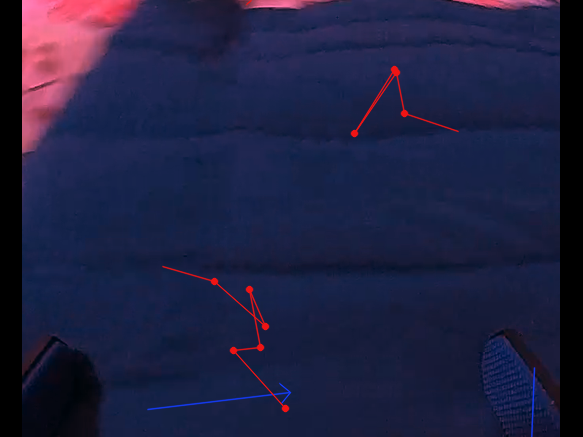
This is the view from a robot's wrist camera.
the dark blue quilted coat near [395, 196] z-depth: 134 mm.
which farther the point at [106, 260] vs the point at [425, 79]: The point at [425, 79].
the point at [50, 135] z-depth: 154 mm.
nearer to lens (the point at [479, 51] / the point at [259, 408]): The point at [259, 408].
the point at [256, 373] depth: 107 mm.
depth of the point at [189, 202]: 135 mm.
